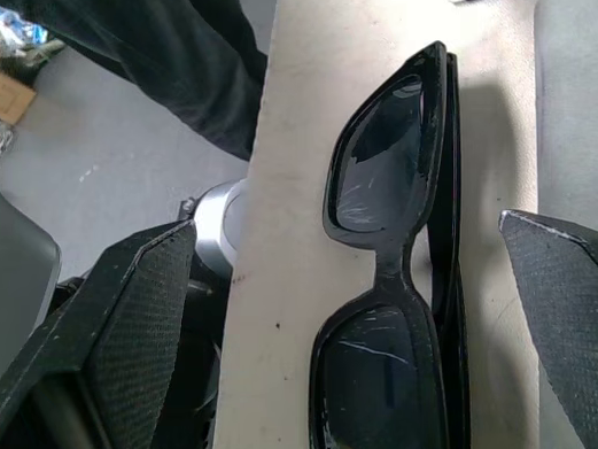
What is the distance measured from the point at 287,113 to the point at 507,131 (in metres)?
0.093

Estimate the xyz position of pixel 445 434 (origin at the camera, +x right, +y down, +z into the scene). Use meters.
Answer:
(0.032, 0.046, 0.101)

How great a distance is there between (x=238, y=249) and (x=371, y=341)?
7.9cm

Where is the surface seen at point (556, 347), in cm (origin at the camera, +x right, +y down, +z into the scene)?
(4.6, 2.2, 8.0)

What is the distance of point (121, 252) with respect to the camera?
0.077m

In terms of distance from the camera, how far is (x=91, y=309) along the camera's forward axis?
0.065m

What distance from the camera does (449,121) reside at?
0.134 m

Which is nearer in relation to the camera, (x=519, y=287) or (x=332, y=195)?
(x=519, y=287)

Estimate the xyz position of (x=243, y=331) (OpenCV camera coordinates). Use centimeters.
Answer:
(-2.0, 3.9, 16.9)

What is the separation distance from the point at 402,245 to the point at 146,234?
2.74 inches

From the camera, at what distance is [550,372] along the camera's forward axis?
83 millimetres

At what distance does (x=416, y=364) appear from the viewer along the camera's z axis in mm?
109

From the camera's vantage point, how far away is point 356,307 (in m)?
0.127

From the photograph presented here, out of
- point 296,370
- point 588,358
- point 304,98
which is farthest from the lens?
point 304,98

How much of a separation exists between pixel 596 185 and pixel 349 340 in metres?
0.075

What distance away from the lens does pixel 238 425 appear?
0.515ft

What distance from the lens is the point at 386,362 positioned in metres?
0.116

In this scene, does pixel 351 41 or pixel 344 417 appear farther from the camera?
pixel 351 41

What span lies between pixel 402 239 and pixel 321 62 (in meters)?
0.104

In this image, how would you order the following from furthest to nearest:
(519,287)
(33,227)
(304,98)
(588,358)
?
1. (33,227)
2. (304,98)
3. (519,287)
4. (588,358)

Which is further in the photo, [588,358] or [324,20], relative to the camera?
[324,20]

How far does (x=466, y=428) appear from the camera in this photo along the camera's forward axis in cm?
11.4

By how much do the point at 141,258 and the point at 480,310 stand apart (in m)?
0.093
